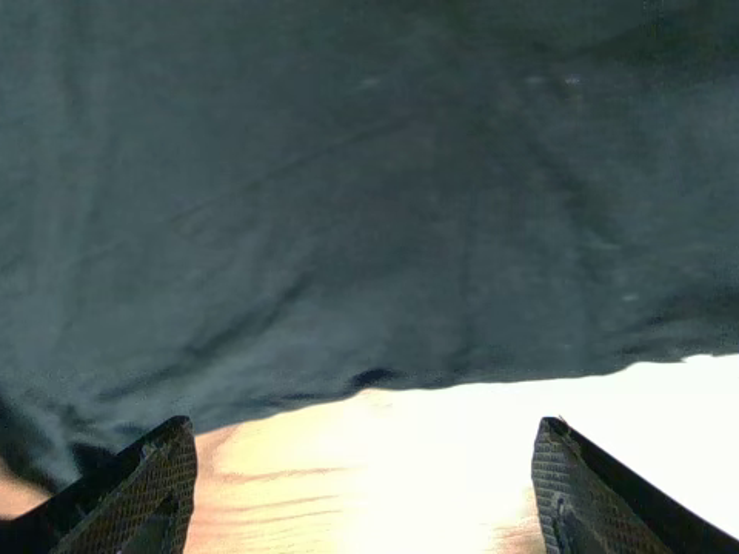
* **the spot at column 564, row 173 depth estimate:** 170 mm.
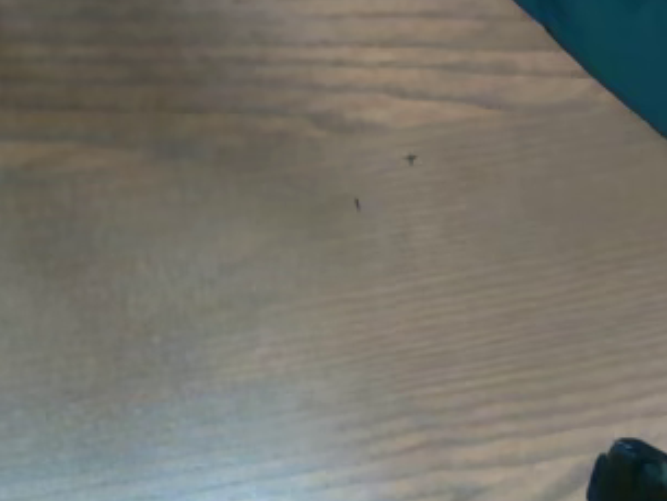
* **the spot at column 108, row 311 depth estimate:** 309 mm.
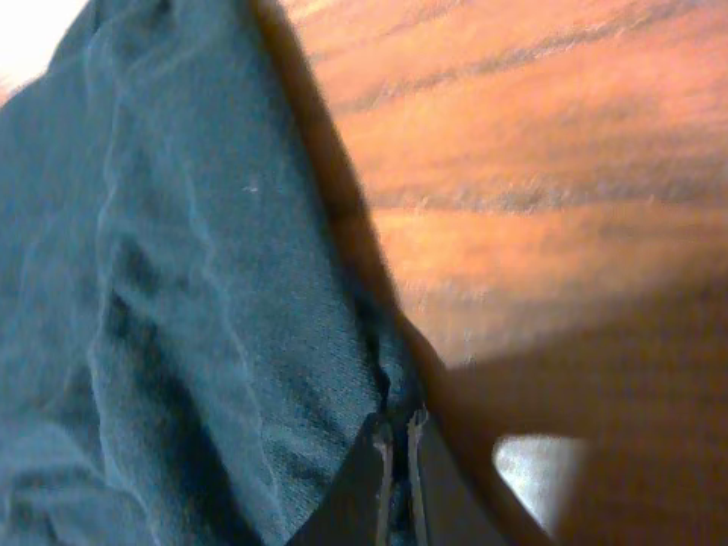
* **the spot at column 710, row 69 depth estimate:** 74 mm.
